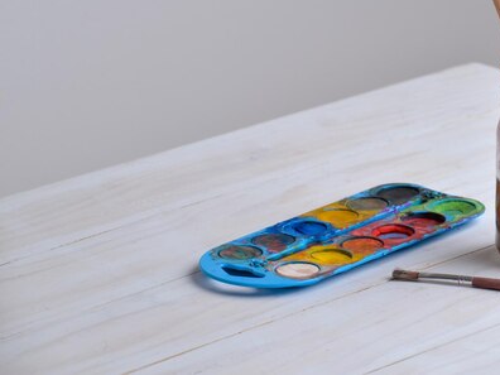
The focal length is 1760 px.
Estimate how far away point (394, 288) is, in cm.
103.1
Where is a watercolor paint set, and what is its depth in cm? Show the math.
Location: (339, 236)
Edge pixels: (205, 272), (477, 201)
Span in the image = √((477 - 205)² + (272 - 201)²) = 281 px
Physical span ≈ 17.5 cm
Distance from the camera = focal length × physical span / span in the image = 1760 × 17.5 / 281 = 109.6 cm
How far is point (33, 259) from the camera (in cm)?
110.2
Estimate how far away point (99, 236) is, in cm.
113.1
